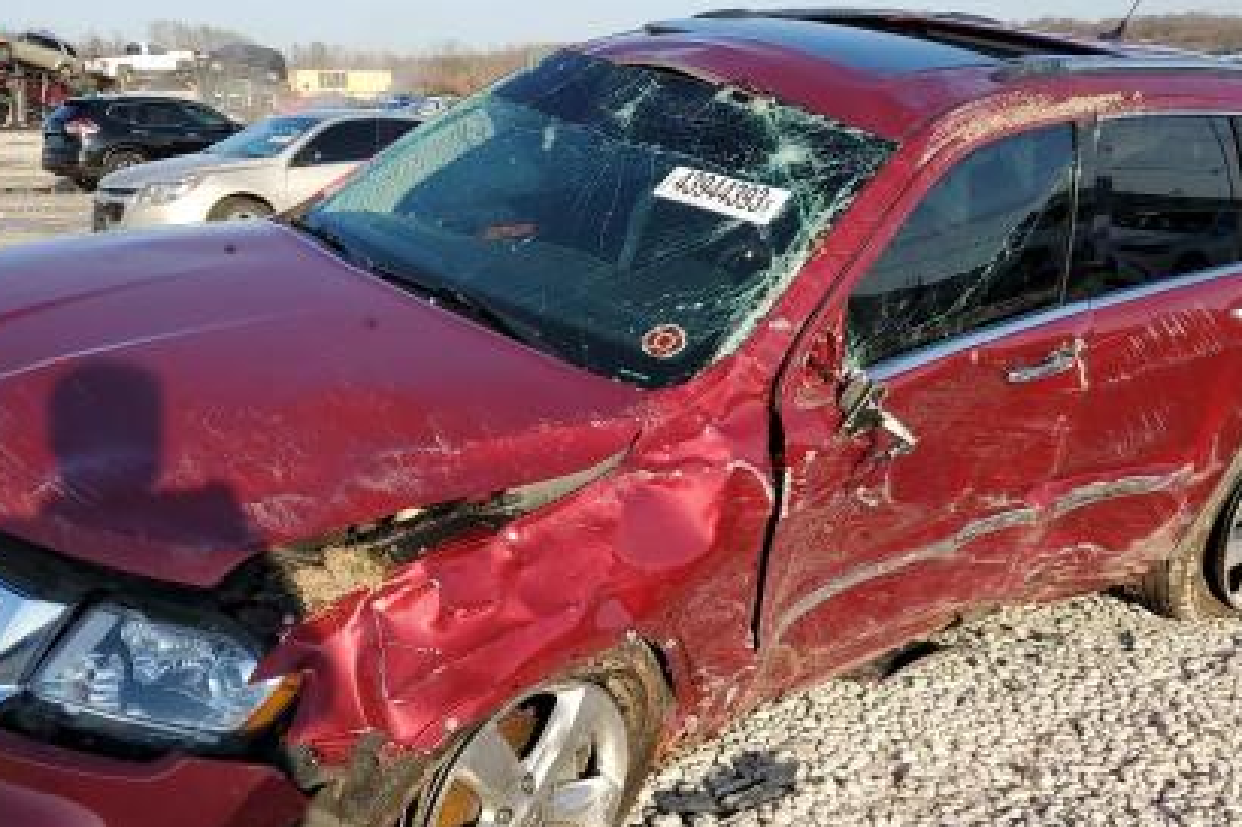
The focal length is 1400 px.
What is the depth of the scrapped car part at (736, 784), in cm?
365.2
